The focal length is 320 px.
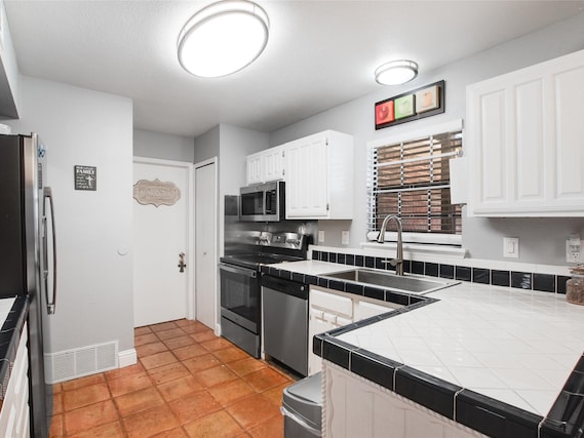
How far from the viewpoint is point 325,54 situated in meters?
2.19

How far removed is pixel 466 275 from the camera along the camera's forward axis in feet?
7.16

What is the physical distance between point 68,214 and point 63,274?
1.60 ft

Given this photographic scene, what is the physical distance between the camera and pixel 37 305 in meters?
1.67

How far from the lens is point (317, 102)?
3.06m

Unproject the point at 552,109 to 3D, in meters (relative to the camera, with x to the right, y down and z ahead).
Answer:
(1.27, -0.54, 1.59)

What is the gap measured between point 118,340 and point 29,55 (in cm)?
233

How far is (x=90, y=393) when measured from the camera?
243 cm

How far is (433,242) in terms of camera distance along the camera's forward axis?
243cm

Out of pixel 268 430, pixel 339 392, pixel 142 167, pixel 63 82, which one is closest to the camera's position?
pixel 339 392

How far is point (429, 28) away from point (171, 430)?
2922mm

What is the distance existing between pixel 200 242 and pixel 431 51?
3.24 metres

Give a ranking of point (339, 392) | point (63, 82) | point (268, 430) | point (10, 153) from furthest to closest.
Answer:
point (63, 82) → point (268, 430) → point (10, 153) → point (339, 392)

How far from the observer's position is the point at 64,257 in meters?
2.58

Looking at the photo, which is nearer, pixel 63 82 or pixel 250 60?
pixel 250 60

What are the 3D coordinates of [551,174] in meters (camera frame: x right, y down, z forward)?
(1.28, -0.22, 1.60)

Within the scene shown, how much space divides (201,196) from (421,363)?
3637mm

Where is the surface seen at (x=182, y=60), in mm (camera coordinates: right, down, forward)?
(-669, -967, 1933)

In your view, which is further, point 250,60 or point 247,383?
point 247,383

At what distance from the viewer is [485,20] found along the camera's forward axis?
6.01 feet

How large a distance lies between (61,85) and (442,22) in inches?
112

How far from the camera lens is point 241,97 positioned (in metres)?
2.94

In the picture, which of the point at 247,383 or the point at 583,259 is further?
the point at 247,383
